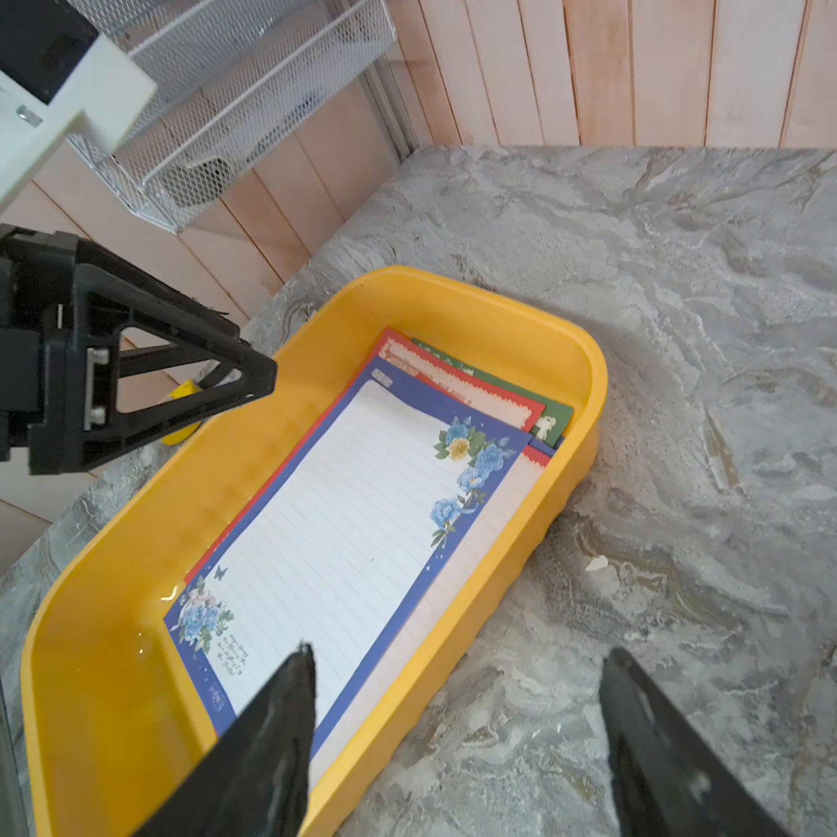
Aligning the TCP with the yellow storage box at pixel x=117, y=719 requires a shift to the left.
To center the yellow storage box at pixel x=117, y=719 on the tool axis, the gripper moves 0.21 meters left and 0.20 meters down.
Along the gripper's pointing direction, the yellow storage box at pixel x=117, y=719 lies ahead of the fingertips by 0.11 meters.
